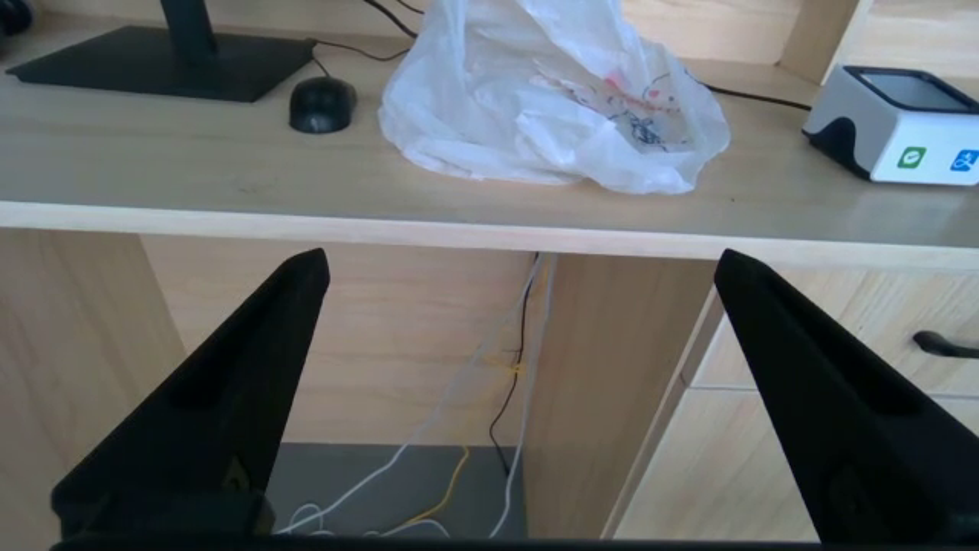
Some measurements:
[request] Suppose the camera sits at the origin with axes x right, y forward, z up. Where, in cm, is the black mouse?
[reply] [-13.5, 41.4, 15.1]
